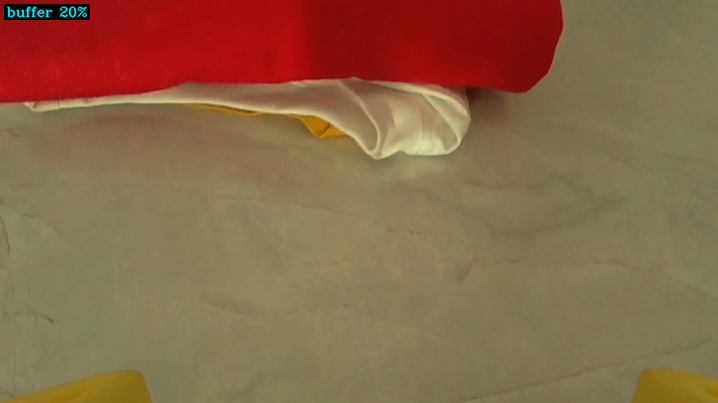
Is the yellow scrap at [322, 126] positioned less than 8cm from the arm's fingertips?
no
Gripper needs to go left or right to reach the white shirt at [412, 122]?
right
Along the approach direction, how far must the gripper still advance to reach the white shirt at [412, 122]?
about 14.6cm
